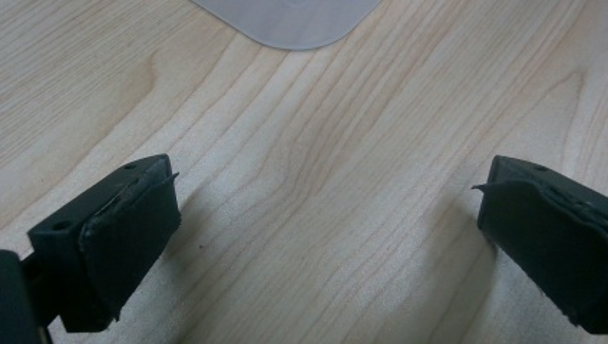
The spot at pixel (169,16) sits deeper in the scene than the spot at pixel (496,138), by 2.1 cm.
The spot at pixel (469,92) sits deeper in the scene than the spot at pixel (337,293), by 2.7 cm.
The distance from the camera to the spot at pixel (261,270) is 9.0 cm.
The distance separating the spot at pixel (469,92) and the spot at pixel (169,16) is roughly 12.3 cm.
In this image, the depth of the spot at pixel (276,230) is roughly 9.5 cm.
